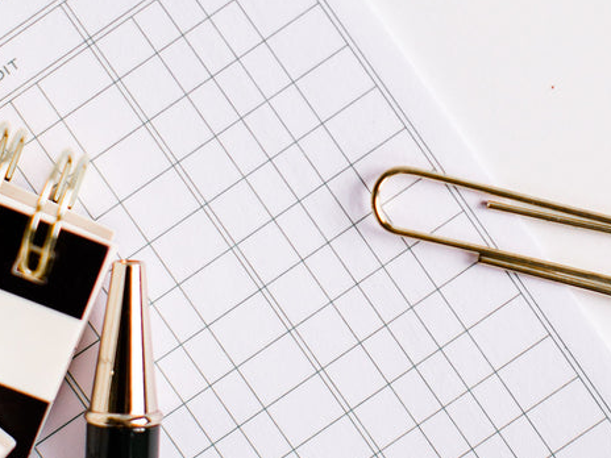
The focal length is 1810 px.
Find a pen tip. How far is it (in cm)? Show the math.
Position in the image: (125, 354)
Endpoints: (123, 423), (127, 259)
Apparent size = √((127 - 123)² + (423 - 259)²) = 164 px
Real size ≈ 2.0 cm
Depth = focal length × real size / apparent size = 1810 × 2.0 / 164 = 22.1 cm
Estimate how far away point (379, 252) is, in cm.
23.5
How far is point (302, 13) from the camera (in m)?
0.234
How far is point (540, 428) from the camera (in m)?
0.236
